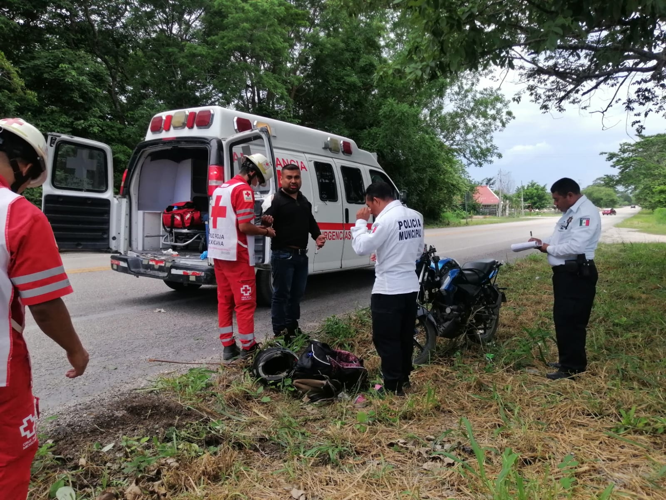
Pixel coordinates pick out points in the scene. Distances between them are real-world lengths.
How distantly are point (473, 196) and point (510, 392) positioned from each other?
5848cm

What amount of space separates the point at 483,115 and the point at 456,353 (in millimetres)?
28230

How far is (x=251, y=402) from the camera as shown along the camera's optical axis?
11.0 ft

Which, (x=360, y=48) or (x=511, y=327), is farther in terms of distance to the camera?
(x=360, y=48)

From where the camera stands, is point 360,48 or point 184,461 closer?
point 184,461

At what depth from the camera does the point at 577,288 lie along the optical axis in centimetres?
366

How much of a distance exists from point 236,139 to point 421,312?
3120 millimetres

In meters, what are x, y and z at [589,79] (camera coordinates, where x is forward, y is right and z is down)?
(7.61, 4.29, -2.86)

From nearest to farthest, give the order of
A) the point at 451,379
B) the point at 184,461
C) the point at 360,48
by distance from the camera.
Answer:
the point at 184,461
the point at 451,379
the point at 360,48

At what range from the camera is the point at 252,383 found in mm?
3594

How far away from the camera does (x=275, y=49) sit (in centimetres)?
1659

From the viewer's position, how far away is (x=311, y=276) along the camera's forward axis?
8.82 m

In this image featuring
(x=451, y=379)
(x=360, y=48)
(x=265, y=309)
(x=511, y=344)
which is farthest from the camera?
(x=360, y=48)

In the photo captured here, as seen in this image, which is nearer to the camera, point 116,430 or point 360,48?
point 116,430

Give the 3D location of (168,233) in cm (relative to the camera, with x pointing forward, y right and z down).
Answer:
(729, -264, -26)

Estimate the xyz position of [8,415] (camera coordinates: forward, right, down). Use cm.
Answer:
(153, -109, 56)

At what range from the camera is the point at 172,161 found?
7.53 meters

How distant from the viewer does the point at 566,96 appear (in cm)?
837

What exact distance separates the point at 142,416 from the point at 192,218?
14.8 feet

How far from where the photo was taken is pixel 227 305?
4.35m

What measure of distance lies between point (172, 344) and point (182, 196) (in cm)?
342

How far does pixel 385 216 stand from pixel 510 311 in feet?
11.3

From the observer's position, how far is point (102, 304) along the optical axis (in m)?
6.44
